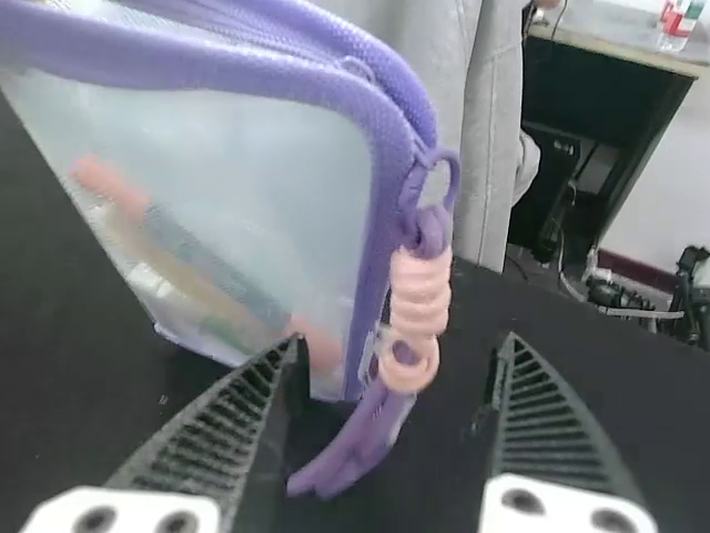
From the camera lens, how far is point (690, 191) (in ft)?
4.995

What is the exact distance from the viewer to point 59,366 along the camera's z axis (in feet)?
0.910

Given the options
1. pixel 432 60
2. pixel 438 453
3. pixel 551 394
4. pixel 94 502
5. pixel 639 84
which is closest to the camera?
pixel 94 502

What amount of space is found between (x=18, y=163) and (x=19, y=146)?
0.028 m

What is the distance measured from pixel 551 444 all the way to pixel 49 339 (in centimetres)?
28.9

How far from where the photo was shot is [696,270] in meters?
1.527

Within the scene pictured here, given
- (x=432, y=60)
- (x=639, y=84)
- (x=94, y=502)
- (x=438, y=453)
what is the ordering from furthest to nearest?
(x=639, y=84) > (x=432, y=60) > (x=438, y=453) > (x=94, y=502)

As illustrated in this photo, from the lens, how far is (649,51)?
1.205m

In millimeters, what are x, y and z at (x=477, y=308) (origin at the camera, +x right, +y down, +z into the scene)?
(89, 31, 344)

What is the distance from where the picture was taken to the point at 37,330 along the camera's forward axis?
293 mm

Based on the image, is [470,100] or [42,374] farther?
[470,100]

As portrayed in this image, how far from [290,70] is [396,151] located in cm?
2.9

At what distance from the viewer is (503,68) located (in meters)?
0.525

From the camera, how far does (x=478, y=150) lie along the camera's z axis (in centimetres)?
58.2

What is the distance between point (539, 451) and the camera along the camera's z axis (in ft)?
0.287

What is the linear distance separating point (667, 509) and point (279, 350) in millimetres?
251

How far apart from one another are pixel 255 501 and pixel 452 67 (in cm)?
48.2

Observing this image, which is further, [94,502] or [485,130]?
[485,130]

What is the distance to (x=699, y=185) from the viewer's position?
149.9 centimetres

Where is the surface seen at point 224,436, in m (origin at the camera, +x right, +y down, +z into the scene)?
(-0.023, 0.032, 0.093)

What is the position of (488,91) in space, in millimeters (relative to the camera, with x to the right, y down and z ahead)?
(150, -181, 536)

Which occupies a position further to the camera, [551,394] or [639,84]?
[639,84]

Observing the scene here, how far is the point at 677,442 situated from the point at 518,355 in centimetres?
24.0
